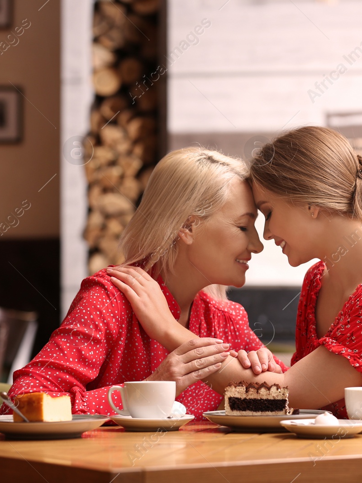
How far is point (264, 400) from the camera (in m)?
3.421
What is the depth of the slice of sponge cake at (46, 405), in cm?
331.2
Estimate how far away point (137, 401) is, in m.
3.404
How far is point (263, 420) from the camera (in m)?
3.384
